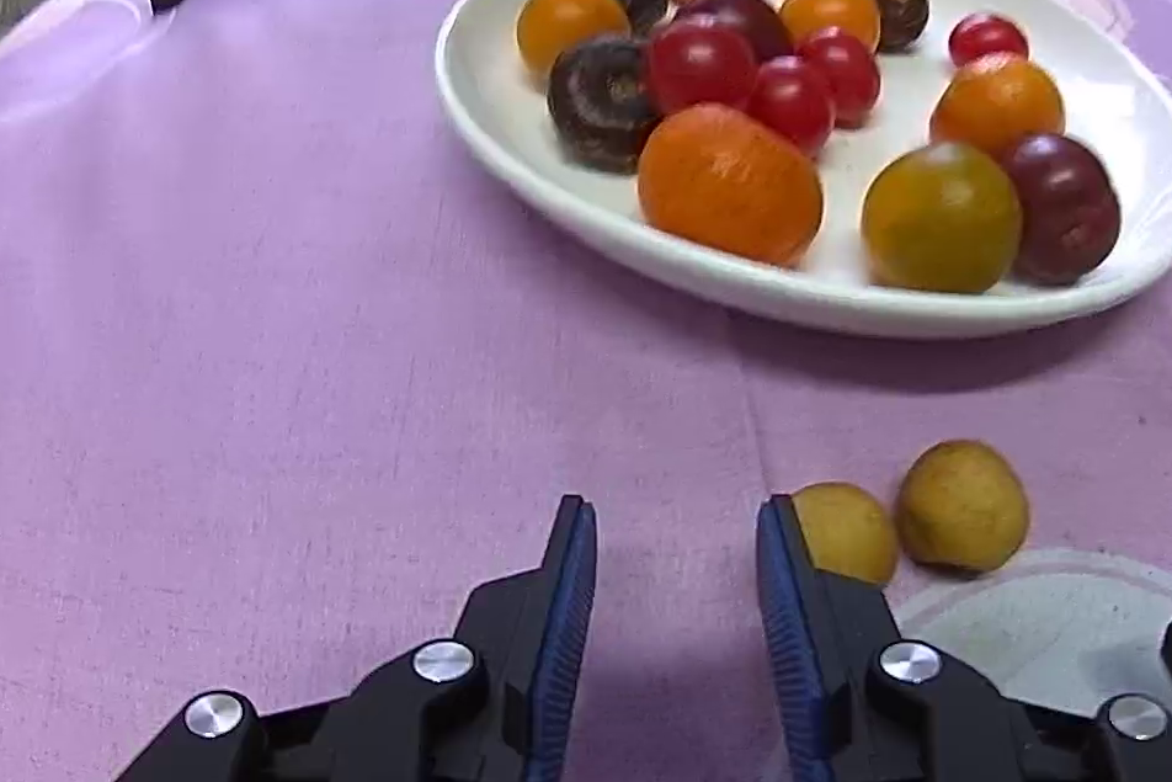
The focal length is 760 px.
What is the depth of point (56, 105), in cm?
24.5
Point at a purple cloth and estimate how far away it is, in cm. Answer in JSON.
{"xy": [187, 371], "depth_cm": 16.7}
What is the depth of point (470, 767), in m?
0.066
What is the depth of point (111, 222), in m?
0.201
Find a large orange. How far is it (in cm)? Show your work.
Pixel: (720, 181)
Endpoints: (643, 152), (822, 211)
Span in pixels = √((822 - 643)² + (211 - 152)²) = 188 px
Actual span ≈ 4.3 cm
Depth = focal length · actual span / span in pixels = 760 · 4.3 / 188 = 17.4 cm
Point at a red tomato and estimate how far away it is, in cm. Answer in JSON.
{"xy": [837, 54], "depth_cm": 22.3}
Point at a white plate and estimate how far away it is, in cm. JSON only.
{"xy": [1124, 115], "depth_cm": 23.7}
